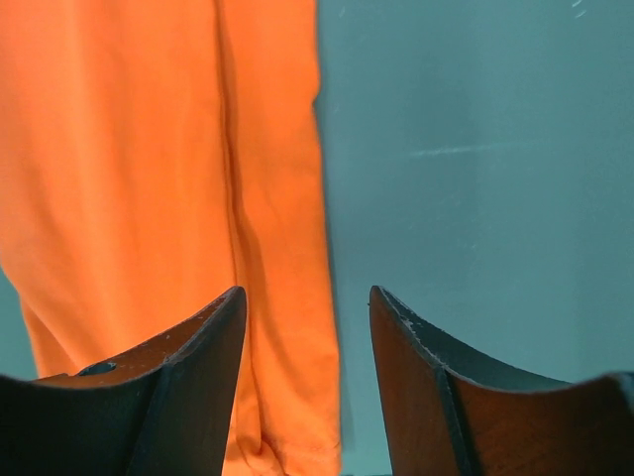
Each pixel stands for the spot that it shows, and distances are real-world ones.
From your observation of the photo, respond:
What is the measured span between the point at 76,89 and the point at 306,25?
118 millimetres

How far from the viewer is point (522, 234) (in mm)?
199

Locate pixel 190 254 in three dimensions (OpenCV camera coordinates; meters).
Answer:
(-0.064, 0.007, 0.198)

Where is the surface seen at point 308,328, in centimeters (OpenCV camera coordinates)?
(-0.4, 4.6, 20.7)

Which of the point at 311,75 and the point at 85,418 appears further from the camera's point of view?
the point at 311,75

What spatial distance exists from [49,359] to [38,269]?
5.1 centimetres

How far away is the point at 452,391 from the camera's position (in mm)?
64

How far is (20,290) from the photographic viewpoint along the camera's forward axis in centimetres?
20.2

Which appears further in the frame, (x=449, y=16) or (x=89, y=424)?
(x=449, y=16)

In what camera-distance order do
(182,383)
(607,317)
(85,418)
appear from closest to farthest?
(85,418), (182,383), (607,317)

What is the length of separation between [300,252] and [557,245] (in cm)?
13.3

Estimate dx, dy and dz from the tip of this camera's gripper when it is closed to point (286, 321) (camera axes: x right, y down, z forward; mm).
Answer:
(-12, 22, 56)

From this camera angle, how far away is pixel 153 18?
18.3 centimetres

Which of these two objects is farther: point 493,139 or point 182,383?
point 493,139

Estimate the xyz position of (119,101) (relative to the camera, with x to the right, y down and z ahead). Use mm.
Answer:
(-98, -69, 190)

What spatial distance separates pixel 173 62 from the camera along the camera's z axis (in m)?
0.185

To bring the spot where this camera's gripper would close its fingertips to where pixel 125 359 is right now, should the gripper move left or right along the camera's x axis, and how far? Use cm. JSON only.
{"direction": "left", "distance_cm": 3.6}

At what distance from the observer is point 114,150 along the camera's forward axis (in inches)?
7.63

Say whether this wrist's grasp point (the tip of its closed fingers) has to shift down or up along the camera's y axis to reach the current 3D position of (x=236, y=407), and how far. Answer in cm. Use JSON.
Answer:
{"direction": "down", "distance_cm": 6.7}

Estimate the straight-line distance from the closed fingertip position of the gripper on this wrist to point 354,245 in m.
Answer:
0.064

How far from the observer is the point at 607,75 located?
18.4 centimetres

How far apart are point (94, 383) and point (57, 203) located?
17.7 centimetres

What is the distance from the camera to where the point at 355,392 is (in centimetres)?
22.0

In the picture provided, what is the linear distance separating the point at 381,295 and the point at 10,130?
0.204 m

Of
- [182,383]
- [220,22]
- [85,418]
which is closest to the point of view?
[85,418]

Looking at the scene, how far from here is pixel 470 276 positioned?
20.4cm

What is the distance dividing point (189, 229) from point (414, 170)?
118 mm
